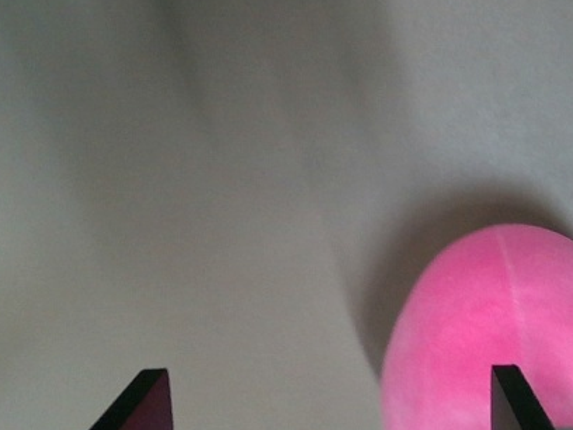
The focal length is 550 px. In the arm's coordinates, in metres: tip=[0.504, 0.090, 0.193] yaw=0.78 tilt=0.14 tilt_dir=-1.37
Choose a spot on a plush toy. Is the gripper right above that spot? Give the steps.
Plush toy: at (514, 294)
Where the gripper would land: (369, 200)
Offset right in the image ≈ 0.076 m
Offset up in the image ≈ -0.020 m
Image right, in the arm's axes = (cos(yaw), sin(yaw)) = (cos(0.78), sin(0.78)) = (0.711, 0.703)
Image up, in the arm's axes = (-sin(yaw), cos(yaw)) = (-0.703, 0.711)
Move = offset right · image right + offset up · image up = 0.076 · (0.711, 0.703) + (-0.020) · (-0.703, 0.711) = (0.068, 0.039) m
Target = tip + move = (0.504, 0.090) + (0.068, 0.039) = (0.572, 0.129) m
Distance to move = √(0.068² + 0.039²) = 0.078 m
Lined up (within 0.02 m)? 0.078 ≥ 0.02, so no
